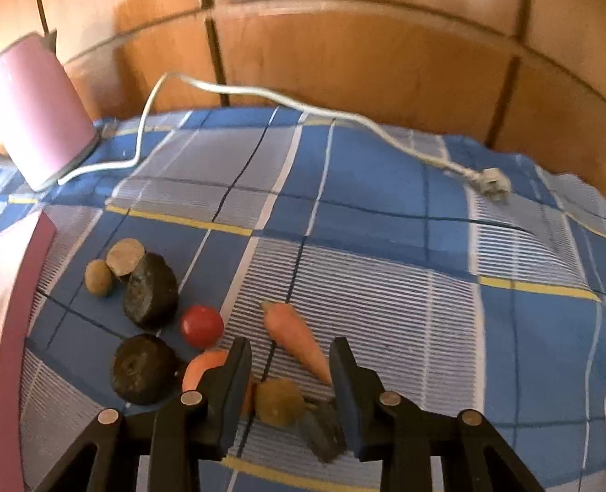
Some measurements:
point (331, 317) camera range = 17.0 cm
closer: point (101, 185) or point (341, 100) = point (101, 185)
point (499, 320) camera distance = 16.3 cm
